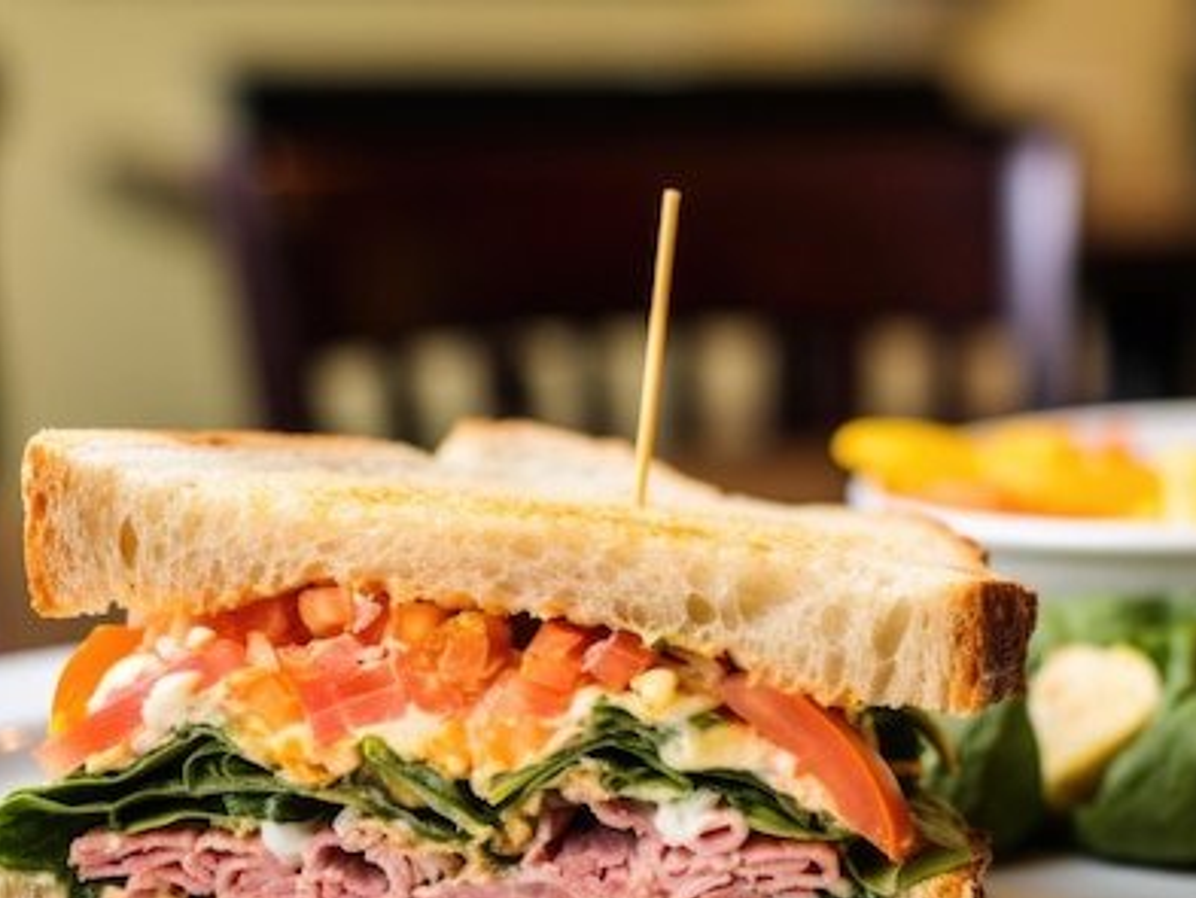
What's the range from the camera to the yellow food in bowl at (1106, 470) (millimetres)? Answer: The yellow food in bowl at (1106, 470) sits about 601 mm away.
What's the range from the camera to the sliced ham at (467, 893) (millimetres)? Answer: The sliced ham at (467, 893) sits about 466 mm away.
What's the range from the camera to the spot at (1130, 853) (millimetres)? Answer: The spot at (1130, 853) sits about 510 mm away.
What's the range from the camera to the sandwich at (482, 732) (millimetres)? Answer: The sandwich at (482, 732) sits about 460 mm away.
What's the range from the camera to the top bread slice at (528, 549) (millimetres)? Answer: The top bread slice at (528, 549) sits about 458 mm away.
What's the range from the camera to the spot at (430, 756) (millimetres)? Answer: The spot at (430, 756) sits about 462 mm away.
